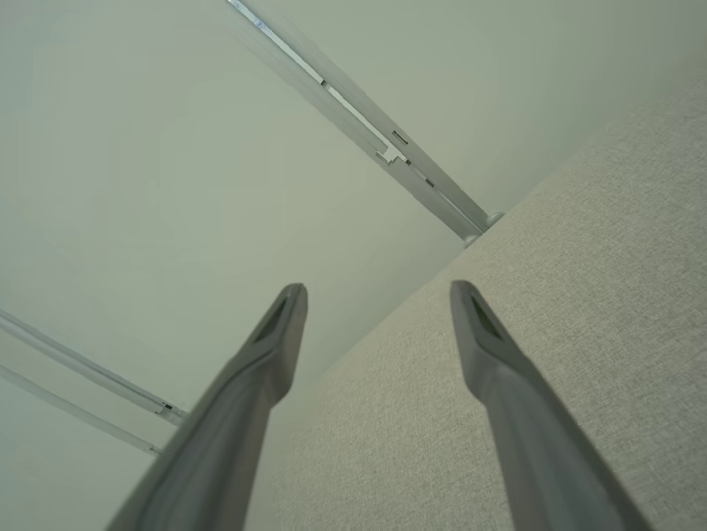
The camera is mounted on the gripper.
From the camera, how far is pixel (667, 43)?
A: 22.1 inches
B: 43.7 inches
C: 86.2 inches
A: 22.1 inches

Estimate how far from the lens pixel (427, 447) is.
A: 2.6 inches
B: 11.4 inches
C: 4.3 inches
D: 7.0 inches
B: 11.4 inches

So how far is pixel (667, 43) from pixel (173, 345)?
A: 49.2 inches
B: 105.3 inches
A: 49.2 inches

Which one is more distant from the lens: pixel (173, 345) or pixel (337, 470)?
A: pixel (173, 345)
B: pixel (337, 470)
A: pixel (173, 345)

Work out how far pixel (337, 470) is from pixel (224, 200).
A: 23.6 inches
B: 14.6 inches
A: 23.6 inches

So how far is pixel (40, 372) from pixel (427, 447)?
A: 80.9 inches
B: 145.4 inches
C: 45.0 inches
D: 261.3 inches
C: 45.0 inches

